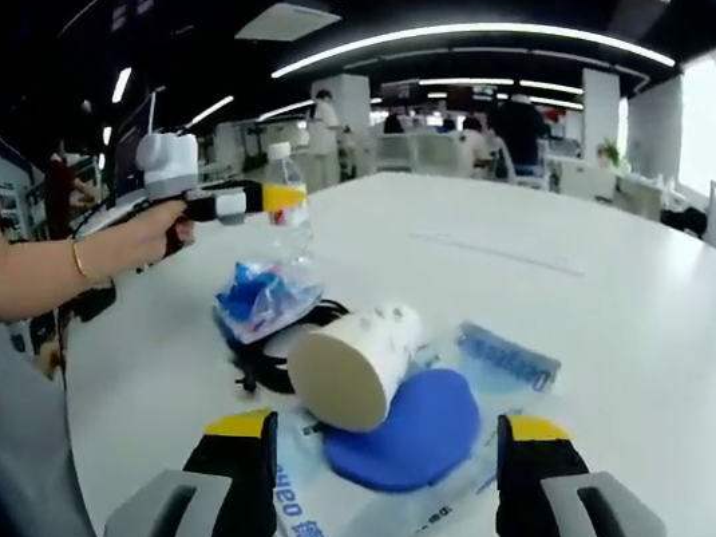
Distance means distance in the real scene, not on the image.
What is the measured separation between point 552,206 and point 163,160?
786 millimetres

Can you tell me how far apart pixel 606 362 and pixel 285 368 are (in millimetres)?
293

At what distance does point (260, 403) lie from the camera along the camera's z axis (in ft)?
0.65

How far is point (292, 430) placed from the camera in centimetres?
16.2

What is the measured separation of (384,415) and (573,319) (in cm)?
23.8

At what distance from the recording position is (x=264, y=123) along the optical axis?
199.13 inches

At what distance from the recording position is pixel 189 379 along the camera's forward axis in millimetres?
224

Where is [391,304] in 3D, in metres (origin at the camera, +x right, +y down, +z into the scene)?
(0.023, 0.025, 0.193)

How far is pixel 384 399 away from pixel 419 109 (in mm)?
3735

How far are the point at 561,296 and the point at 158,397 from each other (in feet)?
1.48

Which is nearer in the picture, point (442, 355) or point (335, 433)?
point (335, 433)

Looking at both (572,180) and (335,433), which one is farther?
(572,180)

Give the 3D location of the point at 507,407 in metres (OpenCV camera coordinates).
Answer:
(0.099, 0.092, 0.153)

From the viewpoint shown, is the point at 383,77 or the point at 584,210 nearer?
the point at 584,210

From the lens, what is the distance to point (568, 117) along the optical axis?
368.8cm

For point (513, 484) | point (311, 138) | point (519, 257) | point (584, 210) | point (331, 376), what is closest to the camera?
point (513, 484)

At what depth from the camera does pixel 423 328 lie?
260 millimetres

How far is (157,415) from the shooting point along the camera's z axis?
0.600 feet

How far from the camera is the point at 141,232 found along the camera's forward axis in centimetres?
22.9

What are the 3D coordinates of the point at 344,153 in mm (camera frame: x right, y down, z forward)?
(-196, -1543, 3585)

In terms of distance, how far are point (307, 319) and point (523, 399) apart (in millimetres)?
211

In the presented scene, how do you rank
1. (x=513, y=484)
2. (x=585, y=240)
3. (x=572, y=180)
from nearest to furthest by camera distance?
(x=513, y=484)
(x=585, y=240)
(x=572, y=180)

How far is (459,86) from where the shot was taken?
265.1cm
